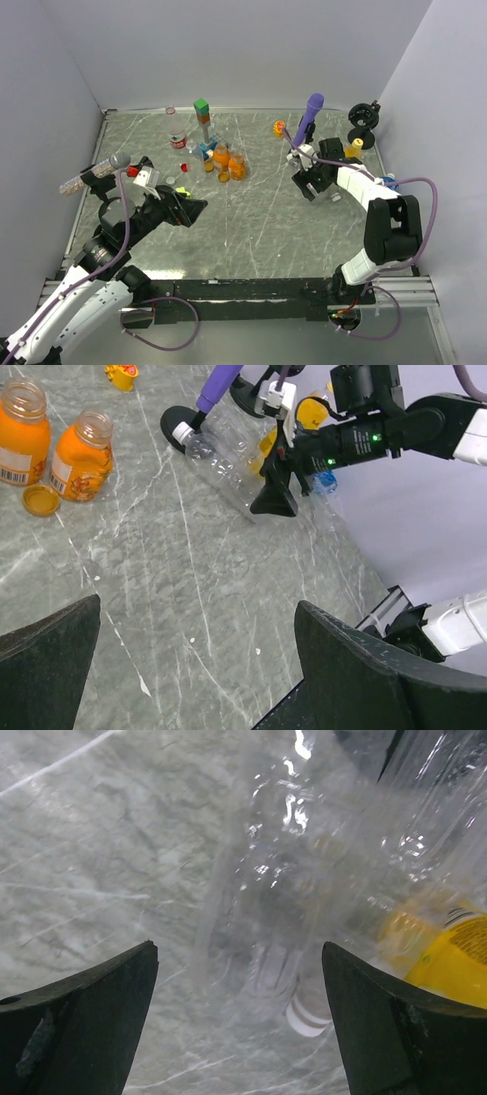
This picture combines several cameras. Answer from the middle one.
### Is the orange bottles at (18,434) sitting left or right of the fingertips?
left

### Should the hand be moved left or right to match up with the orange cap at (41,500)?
left

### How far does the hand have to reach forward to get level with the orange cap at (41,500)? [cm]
23.8

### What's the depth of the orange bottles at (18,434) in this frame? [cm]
34.6

